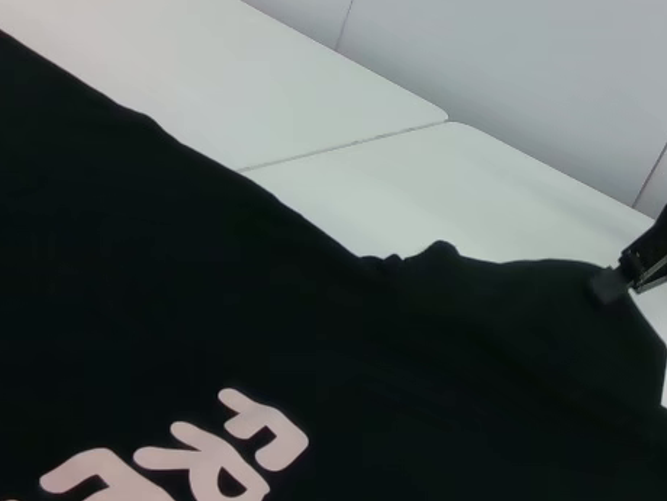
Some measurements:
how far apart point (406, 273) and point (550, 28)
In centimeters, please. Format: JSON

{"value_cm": 42}

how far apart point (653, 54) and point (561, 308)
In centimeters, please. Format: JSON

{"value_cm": 38}

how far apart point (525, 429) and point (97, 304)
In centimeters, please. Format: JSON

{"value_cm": 21}

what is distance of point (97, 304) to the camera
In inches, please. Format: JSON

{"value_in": 16}

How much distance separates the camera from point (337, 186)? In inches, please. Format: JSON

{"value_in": 25}

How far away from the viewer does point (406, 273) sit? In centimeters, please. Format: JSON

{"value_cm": 53}

